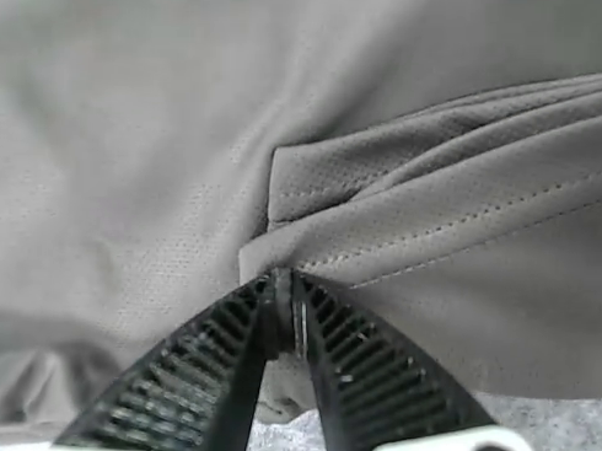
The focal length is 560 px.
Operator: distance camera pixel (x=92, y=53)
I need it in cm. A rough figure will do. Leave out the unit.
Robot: 14
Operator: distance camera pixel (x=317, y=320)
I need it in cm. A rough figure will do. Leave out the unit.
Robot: 13
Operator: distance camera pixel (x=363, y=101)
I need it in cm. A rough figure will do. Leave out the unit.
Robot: 13
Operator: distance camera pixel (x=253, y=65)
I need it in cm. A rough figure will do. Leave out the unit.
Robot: 14
